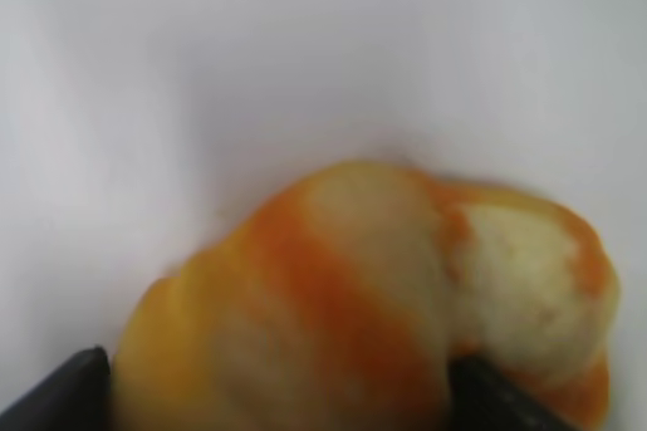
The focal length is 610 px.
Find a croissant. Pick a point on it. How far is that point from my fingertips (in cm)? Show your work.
Where the fingertips would meet: pixel (276, 403), depth: about 12.0 cm
Croissant: pixel (337, 268), depth: about 10.1 cm
Forward = object depth - fingertip depth = 10.1 - 12.0 = -1.9 cm
Right of the fingertips: about 1.0 cm
Down from the fingertips: about -2.7 cm
Distance = sqrt(forward^2 + right^2 + down^2) = sqrt((-1.9)^2 + 1.0^2 + (-2.7)^2) = 3.4 cm
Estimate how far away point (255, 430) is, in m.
0.095
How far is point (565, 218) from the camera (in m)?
0.122
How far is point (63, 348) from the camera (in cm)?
13.1
